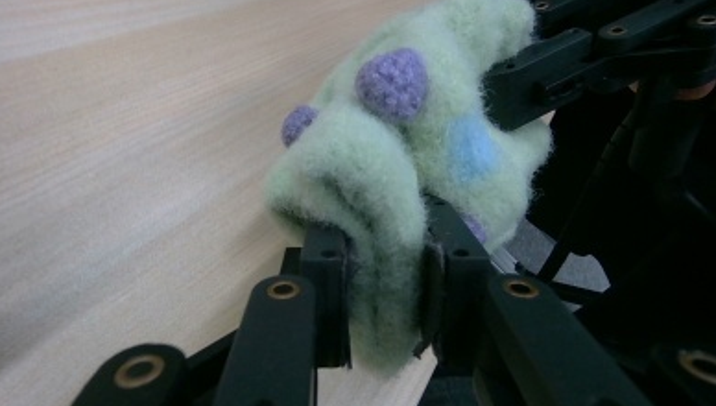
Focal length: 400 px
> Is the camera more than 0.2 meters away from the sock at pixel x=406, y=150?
no
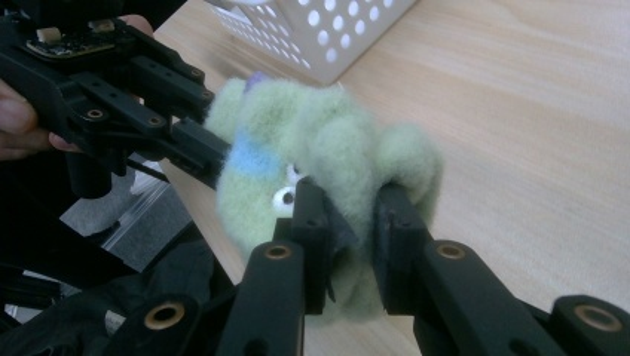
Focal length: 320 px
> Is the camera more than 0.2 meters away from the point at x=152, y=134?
no
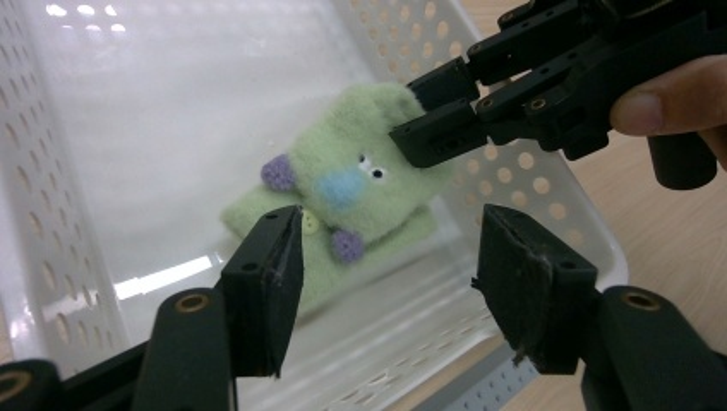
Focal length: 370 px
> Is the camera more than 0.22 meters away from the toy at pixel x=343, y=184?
no
